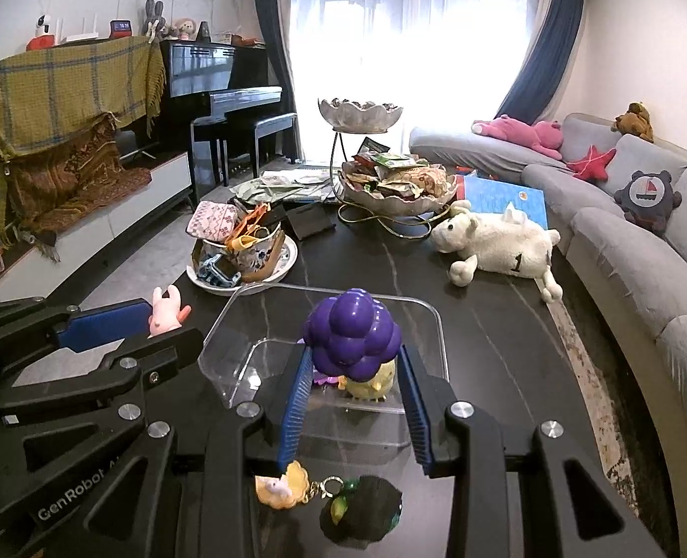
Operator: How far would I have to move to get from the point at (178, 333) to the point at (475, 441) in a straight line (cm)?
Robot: 11.8
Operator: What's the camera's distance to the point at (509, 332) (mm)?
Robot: 427
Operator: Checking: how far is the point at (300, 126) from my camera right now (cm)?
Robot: 254.1
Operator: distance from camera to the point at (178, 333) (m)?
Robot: 0.117
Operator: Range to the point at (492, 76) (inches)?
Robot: 79.0
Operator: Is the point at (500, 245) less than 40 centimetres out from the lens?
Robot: No.
